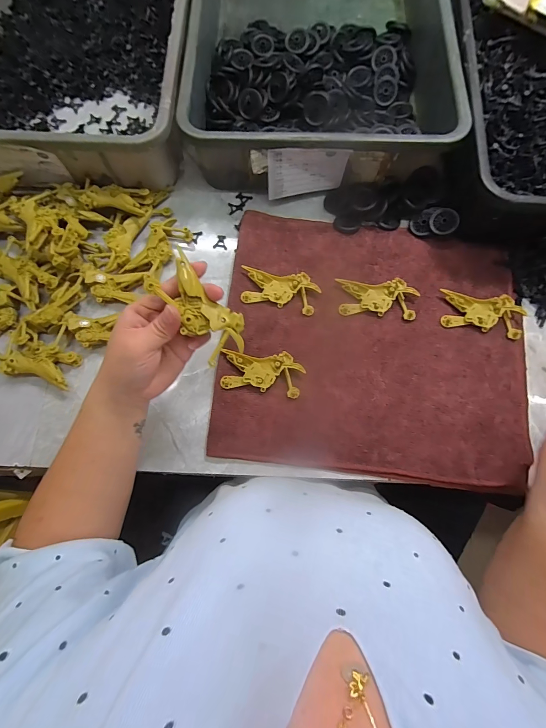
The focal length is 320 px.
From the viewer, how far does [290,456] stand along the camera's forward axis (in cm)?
38.6

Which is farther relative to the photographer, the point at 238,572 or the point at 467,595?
the point at 467,595

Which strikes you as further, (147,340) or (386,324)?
(386,324)

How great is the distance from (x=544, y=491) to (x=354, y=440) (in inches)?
7.05

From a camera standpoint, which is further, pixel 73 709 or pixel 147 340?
pixel 147 340

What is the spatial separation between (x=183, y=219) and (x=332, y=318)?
26.3cm

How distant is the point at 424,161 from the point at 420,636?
20.77 inches

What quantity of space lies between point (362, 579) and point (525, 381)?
0.338m

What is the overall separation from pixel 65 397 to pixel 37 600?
242 mm

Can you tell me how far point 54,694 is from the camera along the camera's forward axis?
0.556 ft

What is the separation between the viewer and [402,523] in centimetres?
30.3

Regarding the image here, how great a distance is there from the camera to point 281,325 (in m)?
0.423

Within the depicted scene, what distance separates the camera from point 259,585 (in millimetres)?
220

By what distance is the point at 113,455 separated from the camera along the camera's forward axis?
32.3 centimetres

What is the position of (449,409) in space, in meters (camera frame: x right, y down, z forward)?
(0.218, 0.056, 0.397)

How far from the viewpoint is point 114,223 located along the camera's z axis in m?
0.449

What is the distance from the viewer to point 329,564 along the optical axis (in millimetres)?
238

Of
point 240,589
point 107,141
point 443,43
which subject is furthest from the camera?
point 443,43

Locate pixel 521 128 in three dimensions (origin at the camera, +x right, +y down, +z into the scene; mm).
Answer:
(358, -340, 462)

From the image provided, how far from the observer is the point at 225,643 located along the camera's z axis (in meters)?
0.184

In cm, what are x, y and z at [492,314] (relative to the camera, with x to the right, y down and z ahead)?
(28.4, -6.5, 41.5)

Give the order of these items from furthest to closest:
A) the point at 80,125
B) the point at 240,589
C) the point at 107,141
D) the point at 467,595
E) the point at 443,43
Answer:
the point at 80,125 → the point at 443,43 → the point at 107,141 → the point at 467,595 → the point at 240,589

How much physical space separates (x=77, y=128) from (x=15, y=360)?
1.268 feet
